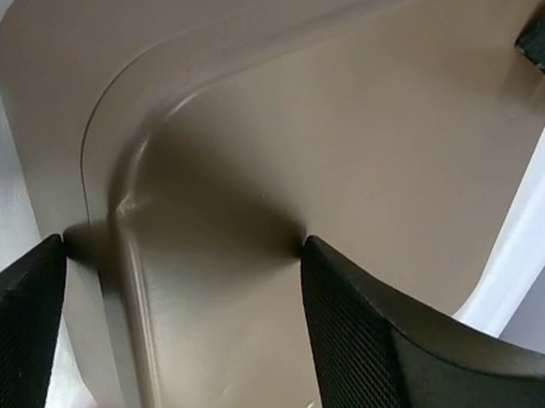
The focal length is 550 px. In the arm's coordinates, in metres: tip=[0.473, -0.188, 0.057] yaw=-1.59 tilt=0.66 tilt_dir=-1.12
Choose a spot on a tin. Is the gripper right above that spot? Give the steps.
Tin: pixel (304, 107)
Spot straight below the gripper: (181, 246)
Error right in the picture: about 0.014 m
Error up in the picture: about 0.048 m
Picture right, in the arm's axes = (cos(yaw), sin(yaw)) = (cos(-1.59), sin(-1.59)) = (-0.019, -1.000)
Picture up, in the arm's axes = (-sin(yaw), cos(yaw)) = (1.000, -0.019)
Move = error right * picture right + error up * picture up = 0.014 * (-0.019, -1.000) + 0.048 * (1.000, -0.019) = (0.048, -0.015) m
Target = tip + move = (0.473, -0.188) + (0.048, -0.015) = (0.521, -0.203) m
Length of the move = sqrt(0.048^2 + (-0.015)^2) = 0.050 m
Lined up (within 0.02 m)? 0.050 >= 0.02, so no
